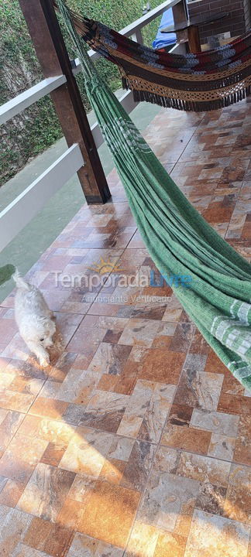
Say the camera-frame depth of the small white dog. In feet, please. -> 8.0 ft
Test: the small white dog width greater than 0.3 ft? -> yes
